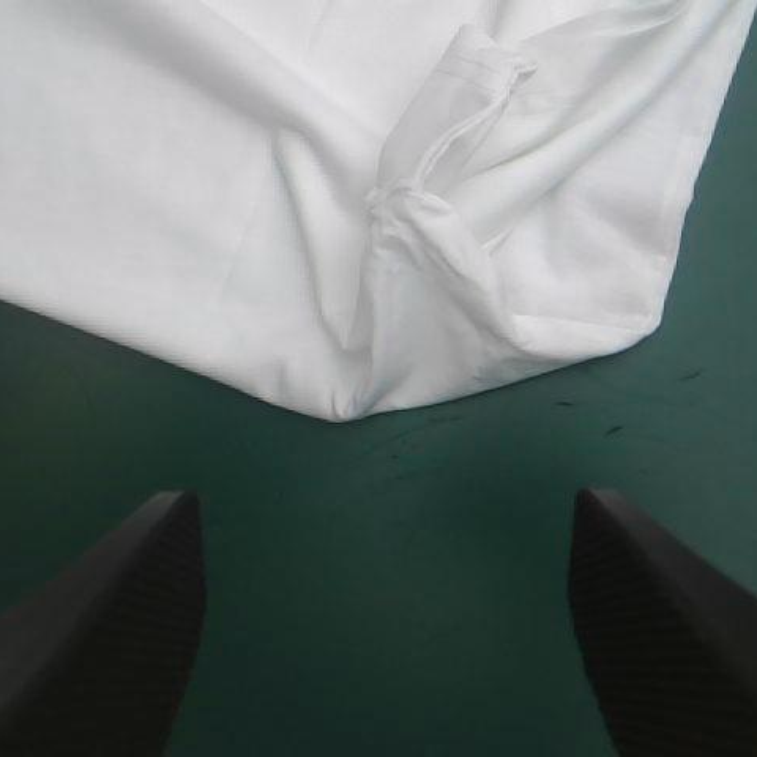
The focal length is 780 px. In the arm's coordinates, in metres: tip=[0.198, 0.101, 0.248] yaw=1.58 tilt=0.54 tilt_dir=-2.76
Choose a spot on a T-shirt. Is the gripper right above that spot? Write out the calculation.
T-shirt: pixel (183, 191)
Where the gripper would land: (472, 491)
Error right in the image ~ -0.118 m
Error up in the image ~ 0.118 m
Image right, in the arm's axes = (cos(yaw), sin(yaw)) = (cos(1.58), sin(1.58)) = (-0.009, 1.000)
Image up, in the arm's axes = (-sin(yaw), cos(yaw)) = (-1.000, -0.009)
Move = error right * image right + error up * image up = -0.118 * (-0.009, 1.000) + 0.118 * (-1.000, -0.009) = (-0.117, -0.119) m
Target = tip + move = (0.198, 0.101) + (-0.117, -0.119) = (0.081, -0.018) m
Length of the move = sqrt((-0.117)**2 + (-0.119)**2) = 0.167 m
Lined up (within 0.02 m)? 0.167 >= 0.02, so no
